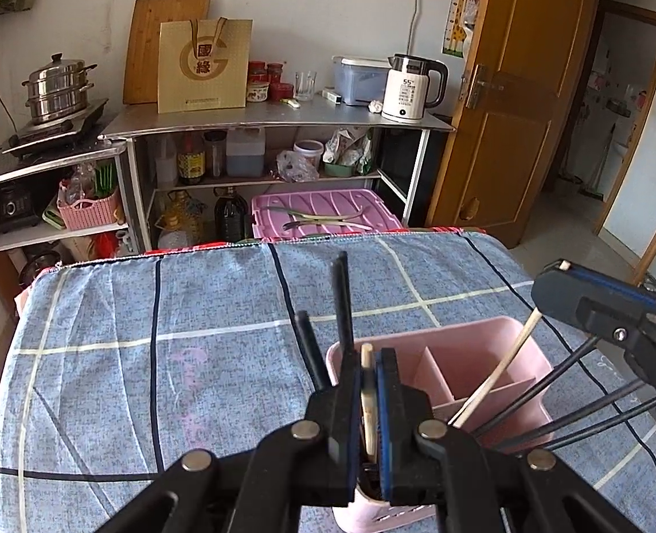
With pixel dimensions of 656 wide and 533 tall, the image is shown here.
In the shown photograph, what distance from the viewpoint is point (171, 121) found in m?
0.95

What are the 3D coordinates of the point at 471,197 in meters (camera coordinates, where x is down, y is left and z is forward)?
(-0.316, -0.639, 1.476)

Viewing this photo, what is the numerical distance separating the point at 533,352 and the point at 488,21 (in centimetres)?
125.2

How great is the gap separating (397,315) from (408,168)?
3.464 feet

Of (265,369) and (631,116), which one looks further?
(631,116)

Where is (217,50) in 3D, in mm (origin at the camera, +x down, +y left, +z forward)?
(-696, 378, 957)

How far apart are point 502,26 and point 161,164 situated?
54.89 inches

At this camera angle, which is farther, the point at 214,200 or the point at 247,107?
the point at 214,200

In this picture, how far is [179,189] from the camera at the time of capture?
131.4cm

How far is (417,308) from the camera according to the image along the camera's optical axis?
17.19 inches

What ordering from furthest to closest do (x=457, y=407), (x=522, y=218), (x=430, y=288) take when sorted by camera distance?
(x=522, y=218), (x=430, y=288), (x=457, y=407)

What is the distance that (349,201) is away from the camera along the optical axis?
144.4 cm

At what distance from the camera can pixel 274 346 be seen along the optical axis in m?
0.37

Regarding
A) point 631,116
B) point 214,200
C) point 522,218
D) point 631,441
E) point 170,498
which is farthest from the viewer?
point 631,116

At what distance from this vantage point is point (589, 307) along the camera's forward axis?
3.83 inches

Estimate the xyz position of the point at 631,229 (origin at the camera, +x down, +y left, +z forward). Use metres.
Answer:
(-0.298, -2.346, 1.986)

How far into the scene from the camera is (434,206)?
1.42 meters

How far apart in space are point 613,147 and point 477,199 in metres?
2.82

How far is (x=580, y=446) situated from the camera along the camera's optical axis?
10.61 inches

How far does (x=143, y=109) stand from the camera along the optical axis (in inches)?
42.15

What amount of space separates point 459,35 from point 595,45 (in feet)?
6.40

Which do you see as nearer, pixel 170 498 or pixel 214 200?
pixel 170 498

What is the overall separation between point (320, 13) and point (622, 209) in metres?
2.57
